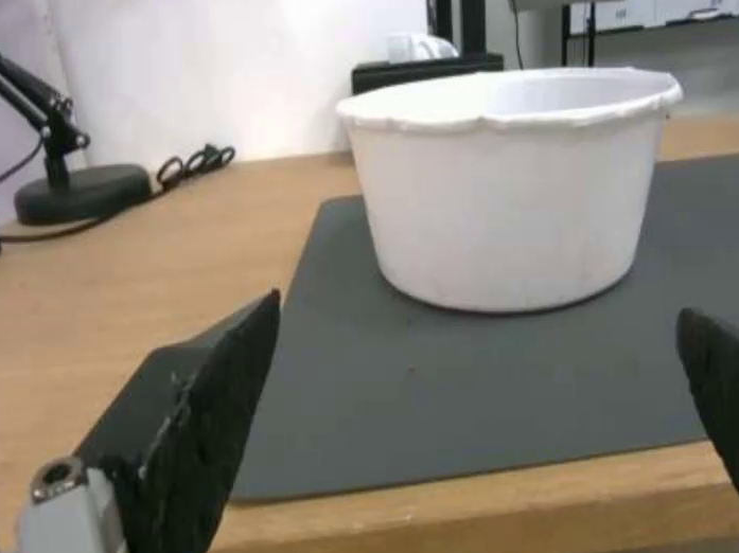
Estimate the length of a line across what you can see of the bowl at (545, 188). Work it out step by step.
Physical size ≈ 18.6 cm
Opposite edges: (363, 199), (650, 183)
Size in pixels = √((650 - 363)² + (199 - 183)²) = 287 px
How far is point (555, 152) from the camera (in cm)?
28.4
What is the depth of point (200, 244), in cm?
50.5
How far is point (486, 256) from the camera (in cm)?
31.3
